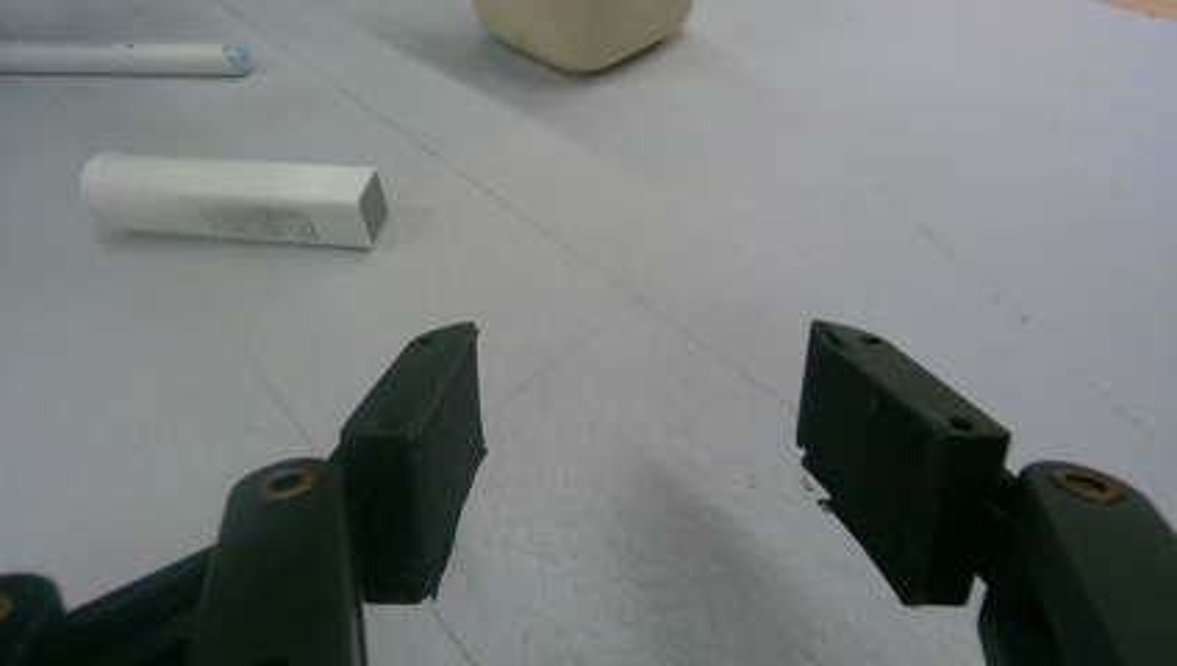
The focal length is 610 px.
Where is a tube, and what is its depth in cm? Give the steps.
Position in the image: (229, 201)
Endpoints: (80, 191), (388, 208)
Size in the image = √((388 - 80)² + (208 - 191)²) = 308 px
Actual size ≈ 9.1 cm
Distance = focal length × actual size / size in the image = 610 × 9.1 / 308 = 18.0 cm
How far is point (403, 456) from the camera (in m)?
0.066
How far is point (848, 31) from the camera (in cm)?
27.9
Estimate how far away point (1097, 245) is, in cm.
18.6
